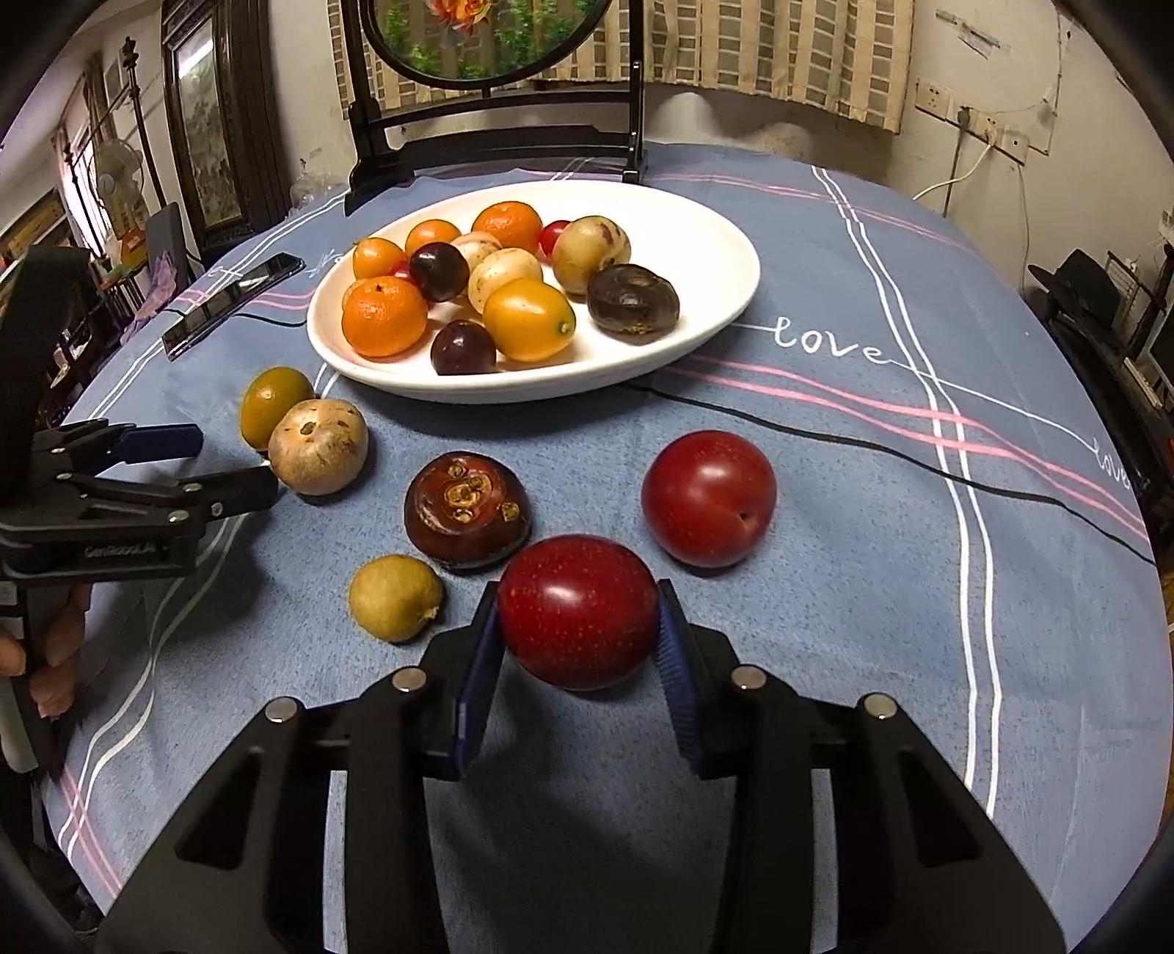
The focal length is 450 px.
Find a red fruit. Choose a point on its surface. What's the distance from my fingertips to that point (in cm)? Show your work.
Where the fingertips would meet: pixel (584, 603), depth ≈ 12.9 cm
Red fruit: pixel (577, 601), depth ≈ 9.5 cm
Ahead = object depth - fingertip depth = 9.5 - 12.9 = -3.4 cm
Right of the fingertips ≈ -0.2 cm
Down from the fingertips ≈ -1.0 cm
Straight-line distance = sqrt(ahead^2 + right^2 + down^2) = sqrt((-3.4)^2 + (-0.2)^2 + (-1.0)^2) = 3.5 cm
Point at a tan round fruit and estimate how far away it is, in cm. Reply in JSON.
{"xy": [320, 442], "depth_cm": 14.8}
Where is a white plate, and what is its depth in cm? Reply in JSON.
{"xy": [682, 240], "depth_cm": 25.4}
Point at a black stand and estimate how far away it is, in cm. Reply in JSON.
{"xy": [381, 166], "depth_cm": 43.8}
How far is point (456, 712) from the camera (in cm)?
6.8
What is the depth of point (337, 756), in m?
0.06
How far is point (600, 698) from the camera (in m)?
0.12
